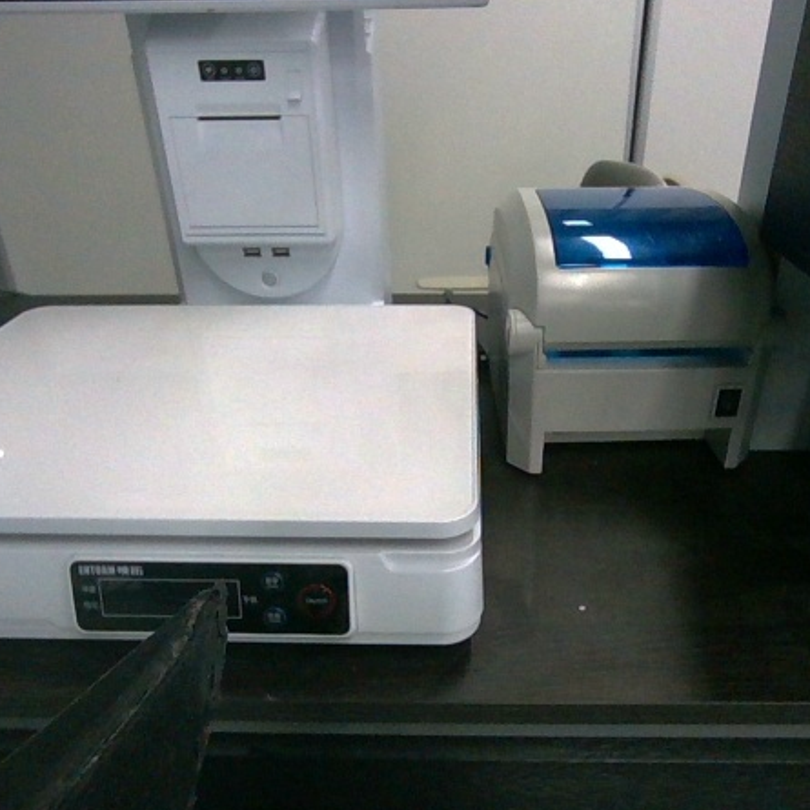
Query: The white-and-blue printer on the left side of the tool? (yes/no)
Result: no
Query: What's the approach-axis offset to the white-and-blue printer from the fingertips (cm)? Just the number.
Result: 37.5
